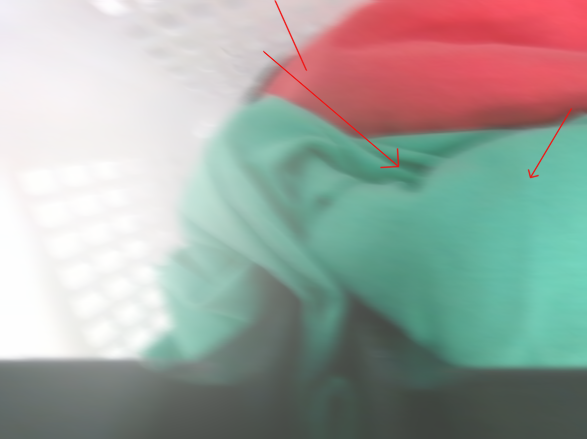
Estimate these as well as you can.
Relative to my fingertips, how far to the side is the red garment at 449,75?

1.4 in to the right.

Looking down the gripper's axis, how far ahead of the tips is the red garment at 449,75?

1.0 in.

